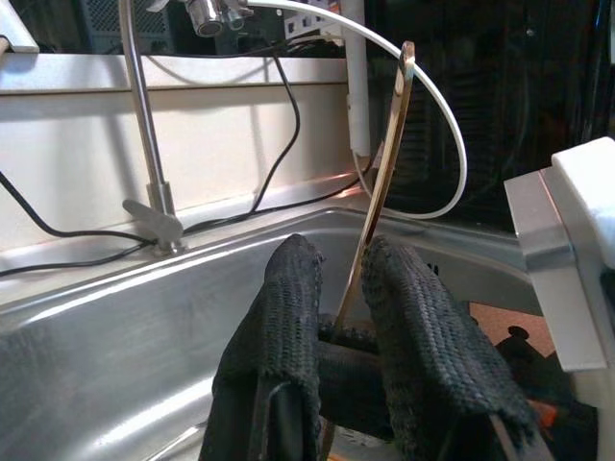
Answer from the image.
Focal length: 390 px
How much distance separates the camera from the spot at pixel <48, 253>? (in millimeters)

467 millimeters

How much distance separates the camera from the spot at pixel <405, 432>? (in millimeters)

64 millimeters

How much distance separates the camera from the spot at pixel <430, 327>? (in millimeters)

63 millimeters

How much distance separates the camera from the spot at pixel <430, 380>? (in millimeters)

58 millimeters

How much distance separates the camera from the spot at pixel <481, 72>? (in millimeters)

445 millimeters

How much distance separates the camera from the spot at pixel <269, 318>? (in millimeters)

67 millimeters

